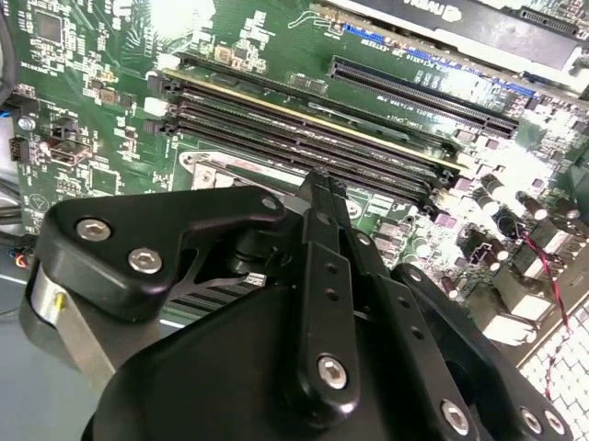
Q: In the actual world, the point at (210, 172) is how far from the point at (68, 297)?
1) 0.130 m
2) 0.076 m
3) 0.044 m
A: 1)
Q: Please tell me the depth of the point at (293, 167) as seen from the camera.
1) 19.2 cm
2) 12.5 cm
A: 1)
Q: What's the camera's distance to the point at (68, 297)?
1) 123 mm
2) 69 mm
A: 2)
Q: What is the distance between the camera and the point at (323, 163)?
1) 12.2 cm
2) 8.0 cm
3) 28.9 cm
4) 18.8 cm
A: 4)
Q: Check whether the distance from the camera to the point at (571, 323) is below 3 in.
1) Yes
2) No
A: 2)
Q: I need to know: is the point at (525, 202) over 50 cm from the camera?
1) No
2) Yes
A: 1)
